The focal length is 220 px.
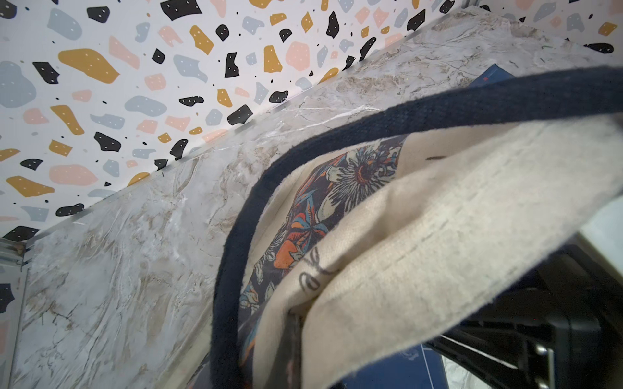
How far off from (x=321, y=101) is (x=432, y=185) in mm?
458

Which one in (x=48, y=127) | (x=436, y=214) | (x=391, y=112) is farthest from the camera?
(x=48, y=127)

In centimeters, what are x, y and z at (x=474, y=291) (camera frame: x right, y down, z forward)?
(4.3, 2.2, 5.7)

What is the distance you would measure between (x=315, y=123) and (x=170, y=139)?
299 mm

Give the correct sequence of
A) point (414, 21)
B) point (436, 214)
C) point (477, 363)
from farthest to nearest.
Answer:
point (414, 21) → point (477, 363) → point (436, 214)

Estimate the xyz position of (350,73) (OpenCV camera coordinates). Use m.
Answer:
(0.098, -0.284, 0.509)

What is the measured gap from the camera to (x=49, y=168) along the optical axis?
14.81 inches

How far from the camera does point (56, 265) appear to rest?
15.13 inches

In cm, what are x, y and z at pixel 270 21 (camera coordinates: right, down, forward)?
(-6.9, -31.0, 39.7)

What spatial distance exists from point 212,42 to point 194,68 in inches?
2.09

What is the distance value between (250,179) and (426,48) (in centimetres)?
49.1

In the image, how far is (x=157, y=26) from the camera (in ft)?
1.08

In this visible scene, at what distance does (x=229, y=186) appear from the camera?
0.41 metres

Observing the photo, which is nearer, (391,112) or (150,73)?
(391,112)

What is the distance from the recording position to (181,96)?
405 mm

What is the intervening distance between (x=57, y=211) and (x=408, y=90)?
0.74m

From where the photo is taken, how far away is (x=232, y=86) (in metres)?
0.44

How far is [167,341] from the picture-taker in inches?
11.74

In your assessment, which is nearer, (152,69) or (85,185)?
(152,69)

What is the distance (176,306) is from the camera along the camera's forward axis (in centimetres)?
31.8

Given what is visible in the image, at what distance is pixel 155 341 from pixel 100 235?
23.2cm

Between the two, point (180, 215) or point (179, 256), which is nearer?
point (179, 256)

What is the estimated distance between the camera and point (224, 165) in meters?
0.43
